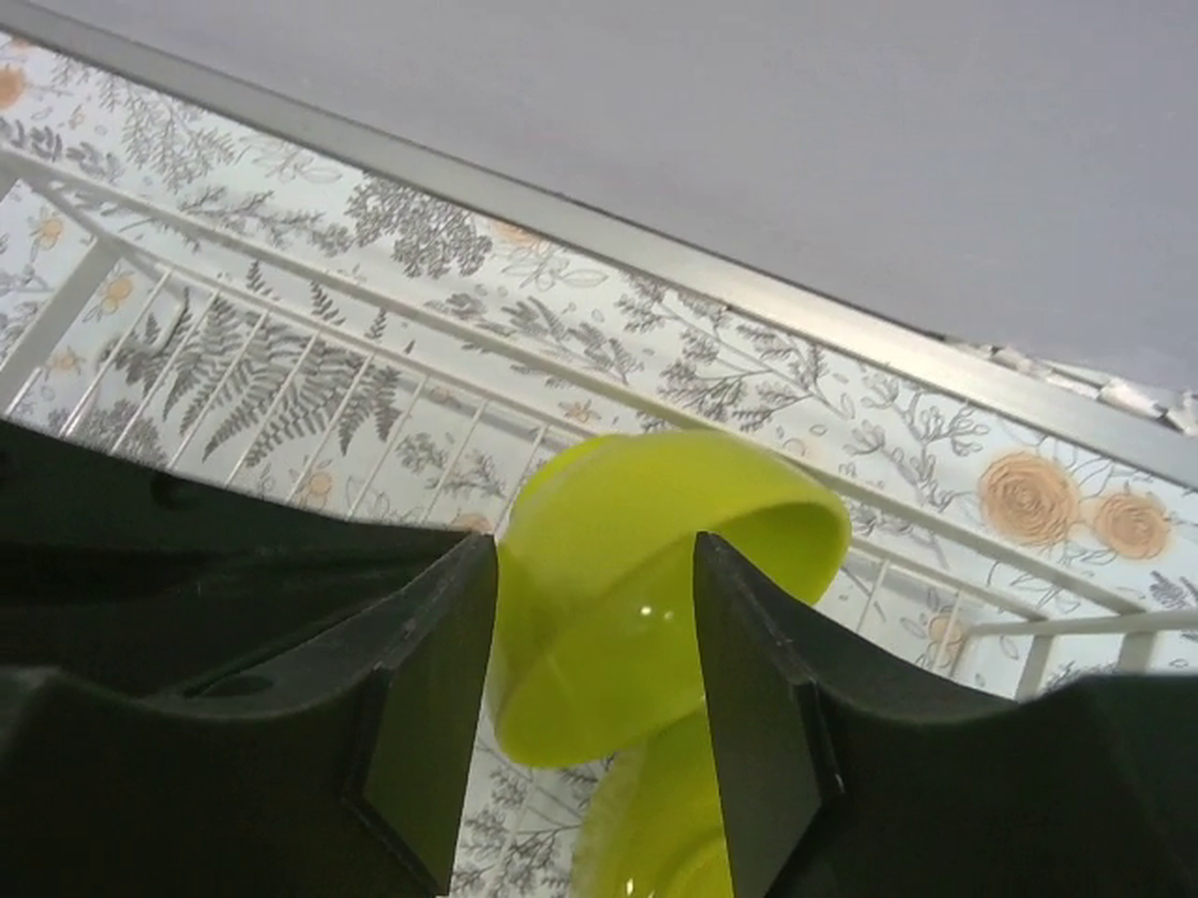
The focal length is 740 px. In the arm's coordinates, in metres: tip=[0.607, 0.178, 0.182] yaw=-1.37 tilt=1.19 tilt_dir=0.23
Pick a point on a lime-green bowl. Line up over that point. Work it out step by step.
Lime-green bowl: pixel (592, 575)
Spot straight below the gripper: (596, 558)
Gap right in the image ≈ -0.001 m
Gap up in the image ≈ -0.004 m
Image right, in the arm's axes = (cos(yaw), sin(yaw)) = (cos(-1.37), sin(-1.37)) = (0.199, -0.980)
Image up, in the arm's axes = (-sin(yaw), cos(yaw)) = (0.980, 0.199)
Move = gap right · image right + gap up · image up = -0.001 · (0.199, -0.980) + (-0.004) · (0.980, 0.199) = (-0.004, 0.000) m
Target = tip + move = (0.607, 0.178) + (-0.004, 0.000) = (0.603, 0.178) m
Length of the move = √((-0.004)² + 0.000²) = 0.004 m
Lined up to begin with (within 0.02 m)? 0.004 < 0.02, so yes
